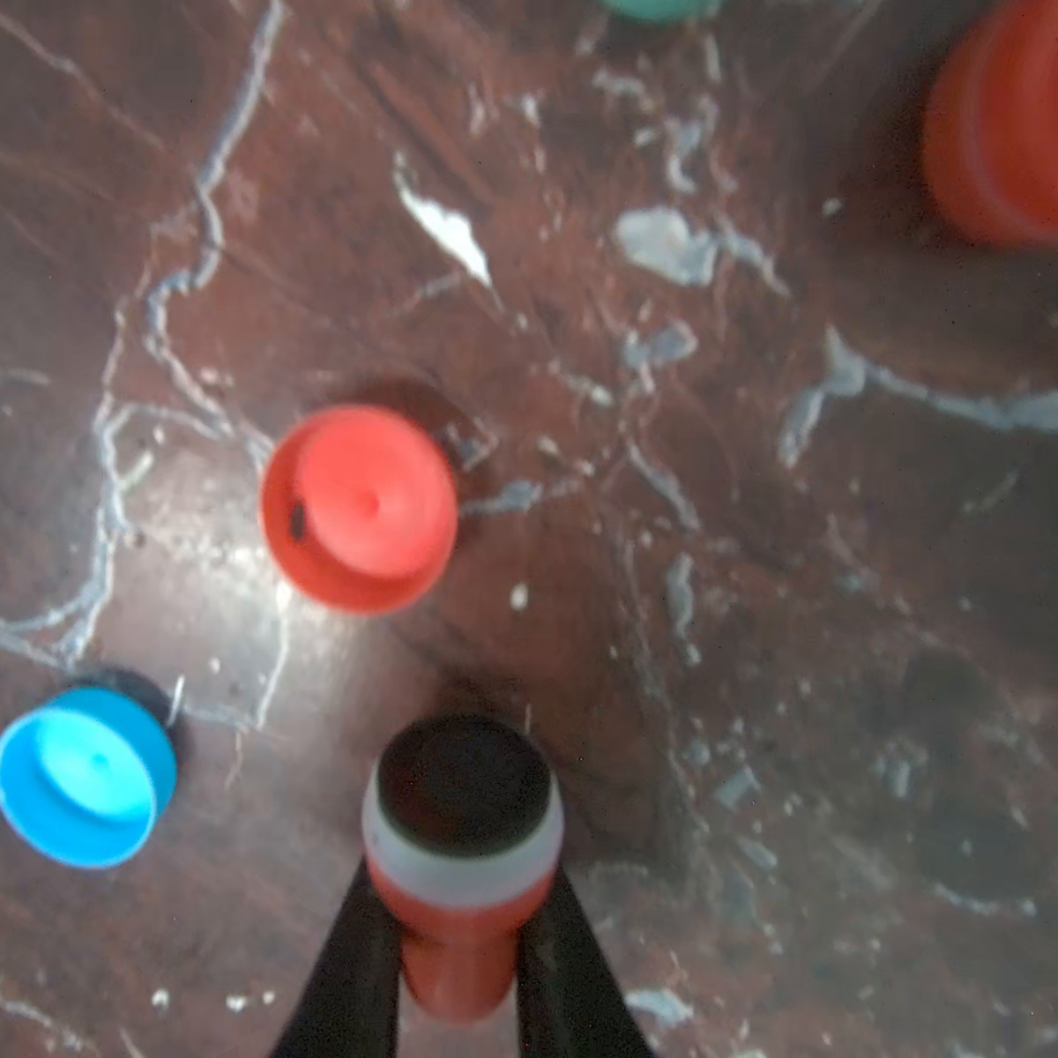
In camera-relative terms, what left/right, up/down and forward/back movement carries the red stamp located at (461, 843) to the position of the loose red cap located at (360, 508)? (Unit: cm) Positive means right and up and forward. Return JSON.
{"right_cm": -1.4, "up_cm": 3.7, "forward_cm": 1.4}

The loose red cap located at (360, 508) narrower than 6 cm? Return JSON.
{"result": true}

